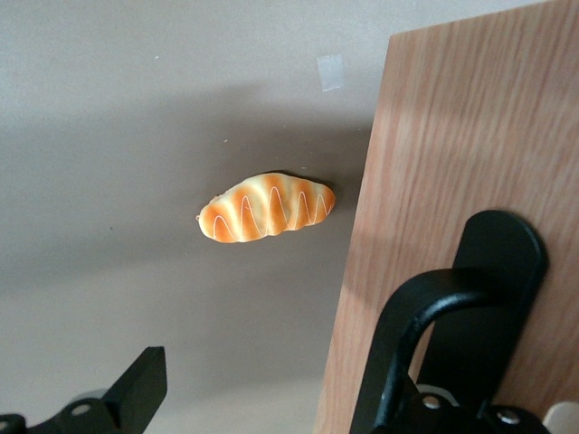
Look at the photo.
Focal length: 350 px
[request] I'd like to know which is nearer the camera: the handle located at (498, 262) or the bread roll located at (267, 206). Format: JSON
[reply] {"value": "handle"}
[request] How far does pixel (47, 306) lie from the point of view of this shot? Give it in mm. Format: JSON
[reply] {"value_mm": 345}
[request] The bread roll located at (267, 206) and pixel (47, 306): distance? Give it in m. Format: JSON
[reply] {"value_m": 0.241}
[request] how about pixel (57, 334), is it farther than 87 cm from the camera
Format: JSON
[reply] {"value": false}
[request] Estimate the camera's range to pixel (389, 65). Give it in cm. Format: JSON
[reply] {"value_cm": 16.5}
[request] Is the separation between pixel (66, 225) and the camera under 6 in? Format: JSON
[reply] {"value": false}
